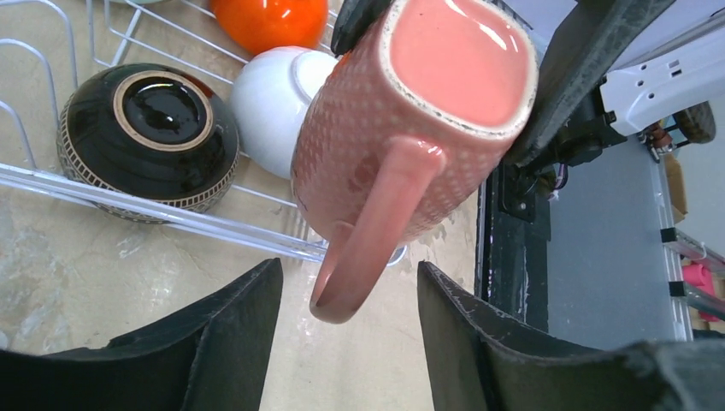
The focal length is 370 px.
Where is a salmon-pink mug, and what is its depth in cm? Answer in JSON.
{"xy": [419, 113], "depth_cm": 9.8}
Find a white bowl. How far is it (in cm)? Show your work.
Location: (280, 80)
Opposite edges: (251, 156), (296, 46)
Size in pixels = sqrt((296 - 251)^2 + (156 - 46)^2) = 119 px
Actual size ≈ 9.4 cm
Distance = focal length * actual size / size in pixels = 370 * 9.4 / 119 = 29.2 cm
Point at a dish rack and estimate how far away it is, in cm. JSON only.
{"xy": [132, 203], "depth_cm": 21.1}
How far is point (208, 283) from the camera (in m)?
0.29
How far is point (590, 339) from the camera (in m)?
0.54
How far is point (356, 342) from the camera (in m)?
0.35
